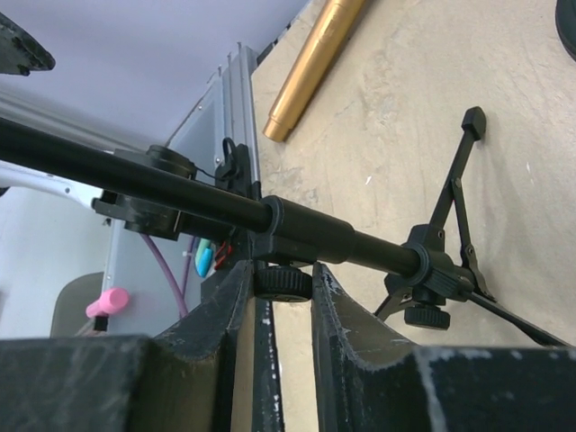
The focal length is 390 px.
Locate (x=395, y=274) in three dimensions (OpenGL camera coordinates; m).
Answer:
(0.054, -0.030, -0.196)

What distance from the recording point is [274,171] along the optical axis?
44.7 centimetres

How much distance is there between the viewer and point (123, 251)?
81.5cm

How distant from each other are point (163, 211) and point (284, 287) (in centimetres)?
28.1

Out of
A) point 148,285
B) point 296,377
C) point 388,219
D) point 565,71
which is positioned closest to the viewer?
point 565,71

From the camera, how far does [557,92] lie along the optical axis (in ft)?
0.738

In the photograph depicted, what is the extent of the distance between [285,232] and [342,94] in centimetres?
28.2

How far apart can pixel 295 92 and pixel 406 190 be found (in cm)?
17.8

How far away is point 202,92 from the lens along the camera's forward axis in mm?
676

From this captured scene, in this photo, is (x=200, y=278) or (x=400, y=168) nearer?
(x=400, y=168)

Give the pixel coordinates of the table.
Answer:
(530, 135)

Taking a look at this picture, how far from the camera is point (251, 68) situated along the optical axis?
58.1cm

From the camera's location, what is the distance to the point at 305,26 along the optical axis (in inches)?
18.82

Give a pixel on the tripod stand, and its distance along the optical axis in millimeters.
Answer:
[80, 166], 104 millimeters

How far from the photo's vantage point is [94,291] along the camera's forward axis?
1112 millimetres

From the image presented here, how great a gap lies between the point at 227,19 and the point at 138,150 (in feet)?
1.068

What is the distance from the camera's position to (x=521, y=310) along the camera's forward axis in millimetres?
210

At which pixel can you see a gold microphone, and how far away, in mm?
(317, 66), 397 mm

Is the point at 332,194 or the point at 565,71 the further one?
the point at 332,194

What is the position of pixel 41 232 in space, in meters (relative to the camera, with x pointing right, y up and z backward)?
(-1.112, -0.075, -1.751)
